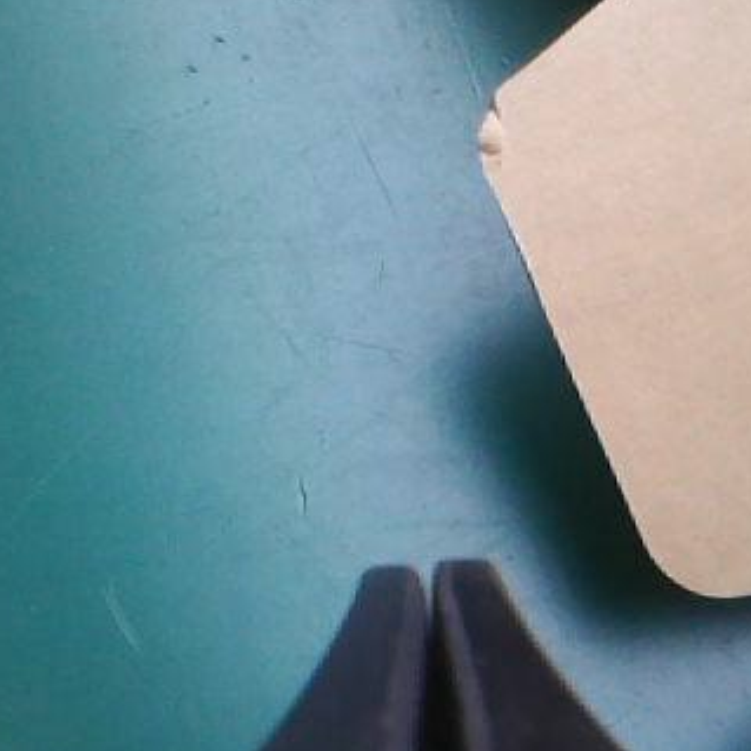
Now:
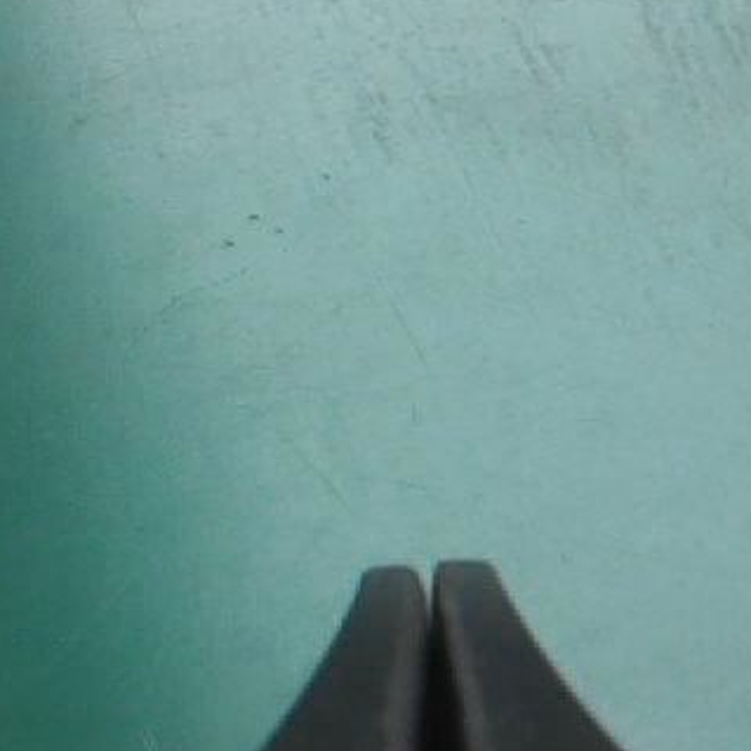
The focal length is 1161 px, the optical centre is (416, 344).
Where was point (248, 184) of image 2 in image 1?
[212, 0]
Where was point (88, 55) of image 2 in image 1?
out of view
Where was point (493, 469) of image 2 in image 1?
[459, 333]
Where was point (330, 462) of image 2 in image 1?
[294, 319]
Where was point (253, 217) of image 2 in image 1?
[217, 39]
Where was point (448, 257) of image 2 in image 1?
[425, 96]
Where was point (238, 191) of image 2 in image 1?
[202, 8]
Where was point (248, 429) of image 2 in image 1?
[210, 280]
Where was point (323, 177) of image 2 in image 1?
out of view
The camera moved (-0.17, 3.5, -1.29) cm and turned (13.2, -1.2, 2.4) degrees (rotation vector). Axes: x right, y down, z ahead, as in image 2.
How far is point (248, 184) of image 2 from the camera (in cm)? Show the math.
In image 1: (212, 0)
Lens distortion: small
With the camera's turn undone = (212, 0) rotated by (-13.2, 1.2, -2.4) degrees = (236, 285)
Parallax in y = 285 − 184 = 101 px
Pixels from centre = 285 − 344 = -59 px
Depth = (focal length × move down − pixels from centre × move ahead) / parallax = (1161 × 3.5 − (-59) × (-1.29)) / 101 = (4063.5 − 76.11) / 101 = 3987.39 / 101 = 39.5 cm
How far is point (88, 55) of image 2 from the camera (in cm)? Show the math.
In image 1: out of view, so can't triangulate
Estimated depth ≈ 42.9 cm
